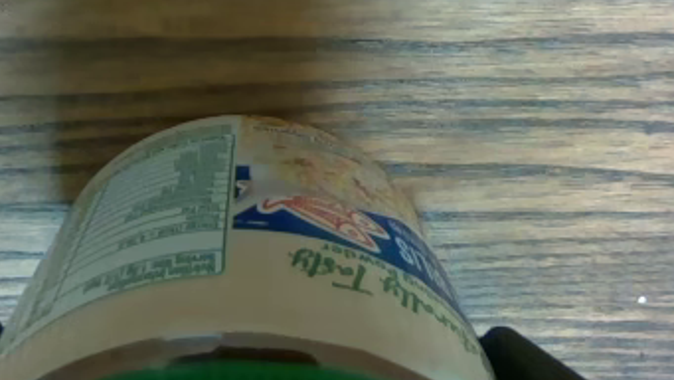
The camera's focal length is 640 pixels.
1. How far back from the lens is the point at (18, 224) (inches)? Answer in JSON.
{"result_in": 4}
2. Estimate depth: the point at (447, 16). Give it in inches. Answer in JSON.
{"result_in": 4}
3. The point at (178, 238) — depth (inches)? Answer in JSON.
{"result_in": 3}
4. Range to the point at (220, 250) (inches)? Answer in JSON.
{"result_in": 3}
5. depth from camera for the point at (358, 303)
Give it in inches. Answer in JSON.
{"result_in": 3}
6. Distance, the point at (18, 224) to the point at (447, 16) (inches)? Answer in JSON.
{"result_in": 3}
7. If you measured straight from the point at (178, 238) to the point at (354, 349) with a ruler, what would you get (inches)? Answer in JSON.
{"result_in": 1}
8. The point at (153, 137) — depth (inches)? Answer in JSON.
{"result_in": 4}
